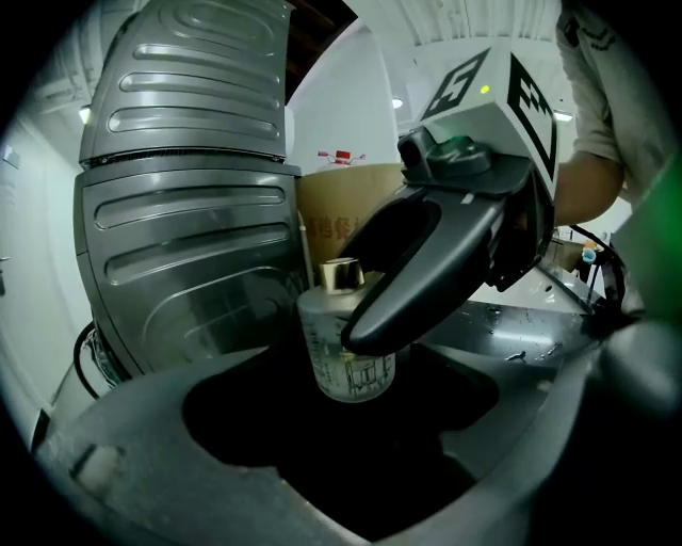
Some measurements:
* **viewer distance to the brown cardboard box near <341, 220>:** 23.4 in
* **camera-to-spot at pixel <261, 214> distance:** 13.7 in
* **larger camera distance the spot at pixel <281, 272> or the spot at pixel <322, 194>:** the spot at pixel <322, 194>
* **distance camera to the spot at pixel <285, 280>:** 16.9 in
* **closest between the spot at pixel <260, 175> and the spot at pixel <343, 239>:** the spot at pixel <260, 175>
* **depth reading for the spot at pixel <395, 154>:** 34.5 in
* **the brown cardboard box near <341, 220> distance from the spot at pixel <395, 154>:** 28.2 in
